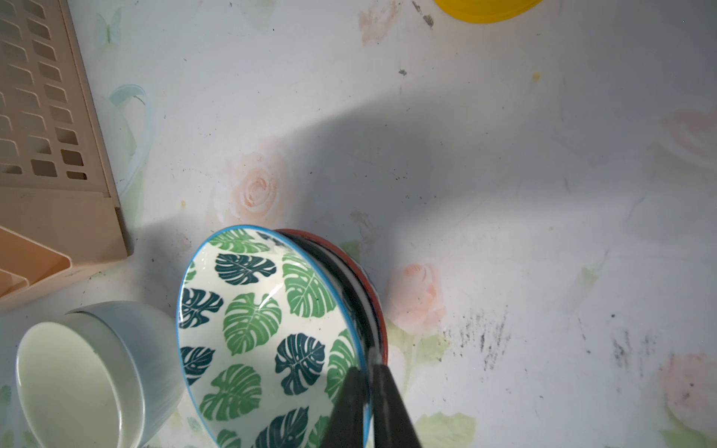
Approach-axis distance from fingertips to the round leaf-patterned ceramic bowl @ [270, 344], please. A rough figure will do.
5 centimeters forward.
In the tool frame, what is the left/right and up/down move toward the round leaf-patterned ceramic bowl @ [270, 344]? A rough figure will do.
You'd move 6 centimeters to the left and 5 centimeters down.
